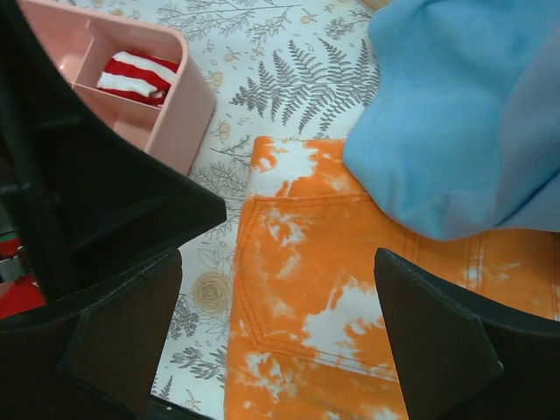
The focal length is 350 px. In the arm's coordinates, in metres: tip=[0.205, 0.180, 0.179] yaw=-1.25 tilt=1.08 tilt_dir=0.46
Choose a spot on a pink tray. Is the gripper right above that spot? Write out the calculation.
Pink tray: pixel (80, 38)
Going straight down, the gripper lands at: (321, 268)
Gap right in the image ~ -0.246 m
Gap up in the image ~ 0.238 m
Image right, in the arm's axes = (cos(yaw), sin(yaw)) = (cos(-1.25), sin(-1.25)) = (0.315, -0.949)
Image up, in the arm's axes = (-sin(yaw), cos(yaw)) = (0.949, 0.315)
Move = gap right * image right + gap up * image up = -0.246 * (0.315, -0.949) + 0.238 * (0.949, 0.315) = (0.148, 0.308) m
Target = tip + move = (0.205, 0.180) + (0.148, 0.308) = (0.353, 0.488) m
Distance to move = sqrt(0.148**2 + 0.308**2) = 0.342 m
Lined up (within 0.02 m)? 0.342 >= 0.02, so no
